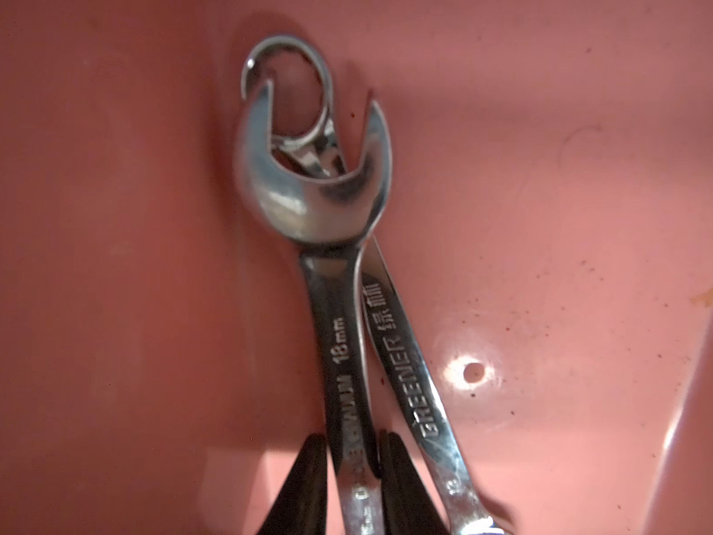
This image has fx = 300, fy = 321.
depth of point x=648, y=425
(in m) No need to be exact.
Depth: 0.09 m.
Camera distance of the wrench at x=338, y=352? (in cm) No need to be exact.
Around 7 cm.
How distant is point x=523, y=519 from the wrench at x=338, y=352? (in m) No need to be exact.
The distance is about 0.09 m.
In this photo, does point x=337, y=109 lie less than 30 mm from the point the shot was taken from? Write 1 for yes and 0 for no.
0
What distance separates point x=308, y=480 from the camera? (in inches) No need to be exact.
3 in, roughly.
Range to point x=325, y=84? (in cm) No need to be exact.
I'd estimate 7 cm.
